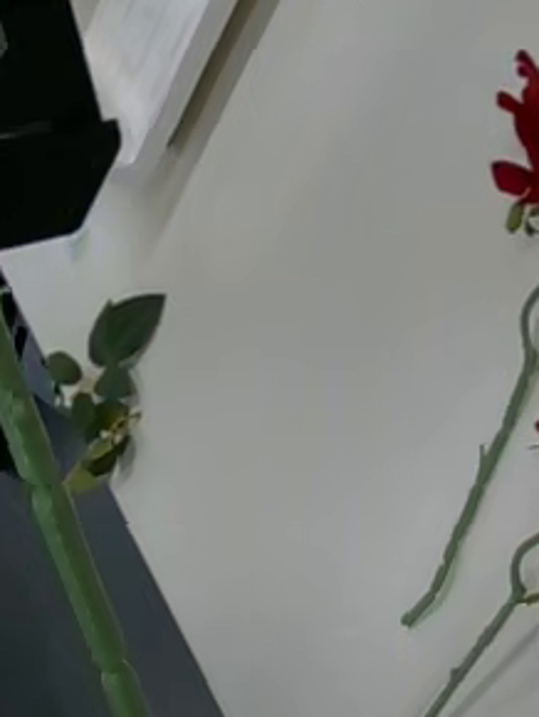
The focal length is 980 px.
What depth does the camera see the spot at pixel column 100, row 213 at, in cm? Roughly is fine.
92 centimetres
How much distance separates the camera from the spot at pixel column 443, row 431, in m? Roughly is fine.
0.54 metres
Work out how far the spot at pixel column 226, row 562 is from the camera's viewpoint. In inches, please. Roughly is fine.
27 inches
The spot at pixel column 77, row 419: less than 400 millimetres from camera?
No
